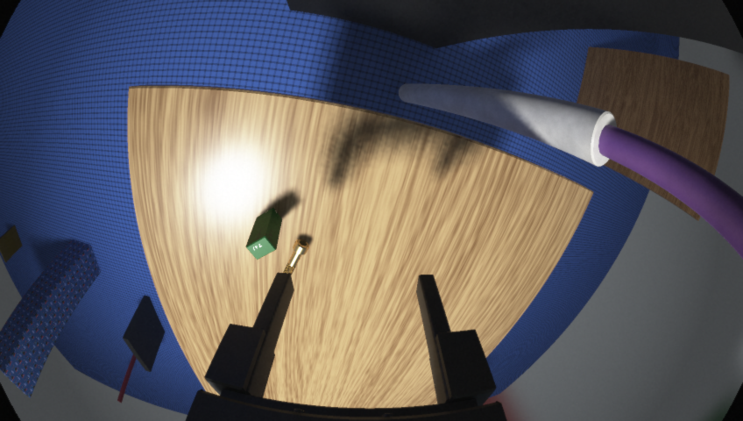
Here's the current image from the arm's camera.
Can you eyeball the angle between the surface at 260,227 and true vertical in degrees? 0 degrees
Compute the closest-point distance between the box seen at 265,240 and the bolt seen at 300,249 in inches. 1.0 inches
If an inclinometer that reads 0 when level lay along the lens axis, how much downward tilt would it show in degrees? 60 degrees
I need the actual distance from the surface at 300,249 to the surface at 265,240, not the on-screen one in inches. 2.3 inches
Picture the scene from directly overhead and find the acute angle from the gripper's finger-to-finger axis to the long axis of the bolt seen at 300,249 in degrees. 59 degrees
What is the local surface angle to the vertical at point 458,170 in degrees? 90 degrees
